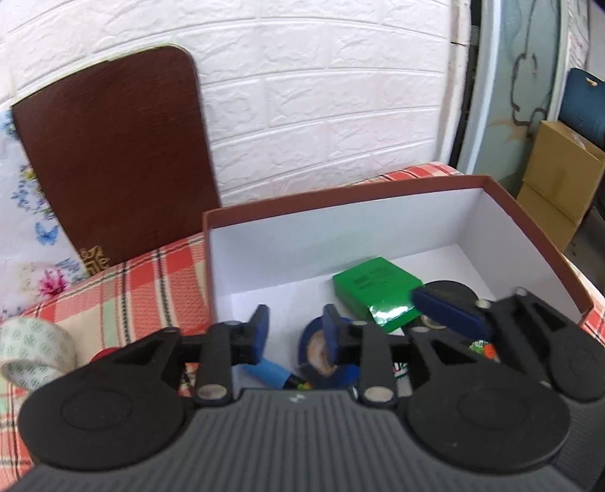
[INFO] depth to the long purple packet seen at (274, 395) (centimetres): Not found
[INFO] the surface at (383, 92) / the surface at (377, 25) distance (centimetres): 11.8
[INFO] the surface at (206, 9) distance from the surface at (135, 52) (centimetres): 9.3
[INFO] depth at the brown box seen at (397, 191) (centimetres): 23.3
